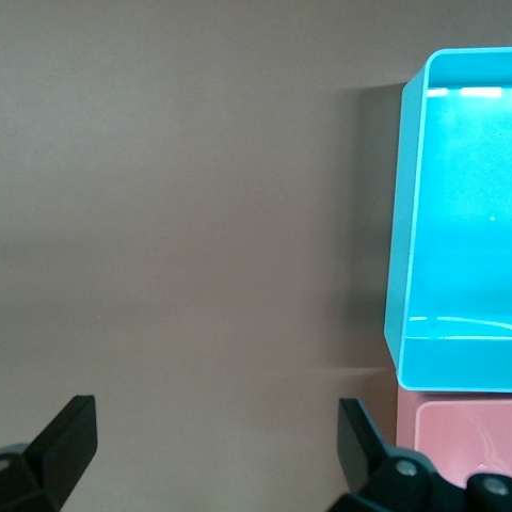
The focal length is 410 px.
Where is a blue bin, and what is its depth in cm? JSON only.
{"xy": [485, 314], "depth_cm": 49.5}
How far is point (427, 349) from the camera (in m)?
0.487
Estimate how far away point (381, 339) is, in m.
0.512
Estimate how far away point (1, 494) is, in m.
0.095
